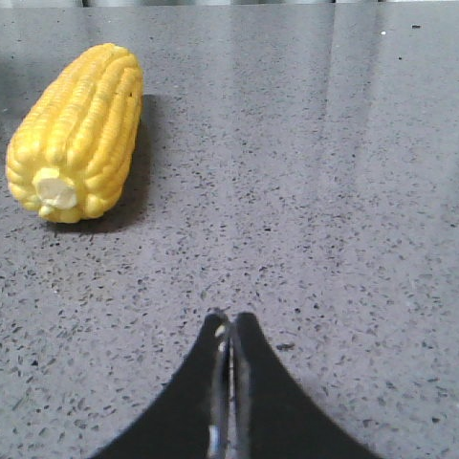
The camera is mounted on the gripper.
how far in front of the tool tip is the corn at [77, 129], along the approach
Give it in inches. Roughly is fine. The corn at [77, 129] is 4 in ahead.
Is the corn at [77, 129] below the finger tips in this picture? No.
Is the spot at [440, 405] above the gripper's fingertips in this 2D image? No.
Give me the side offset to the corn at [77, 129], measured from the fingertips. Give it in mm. Probably 64 mm to the left.
